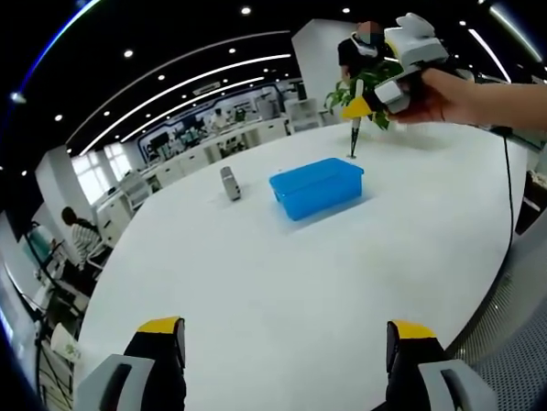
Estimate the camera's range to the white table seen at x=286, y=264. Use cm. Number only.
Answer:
26
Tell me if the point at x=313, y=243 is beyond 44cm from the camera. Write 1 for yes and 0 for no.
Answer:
0
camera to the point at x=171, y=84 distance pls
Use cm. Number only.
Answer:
355
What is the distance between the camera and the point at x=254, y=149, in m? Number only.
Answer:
1.03
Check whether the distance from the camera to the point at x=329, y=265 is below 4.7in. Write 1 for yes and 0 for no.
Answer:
0
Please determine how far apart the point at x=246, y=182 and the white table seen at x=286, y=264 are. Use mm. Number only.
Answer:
385
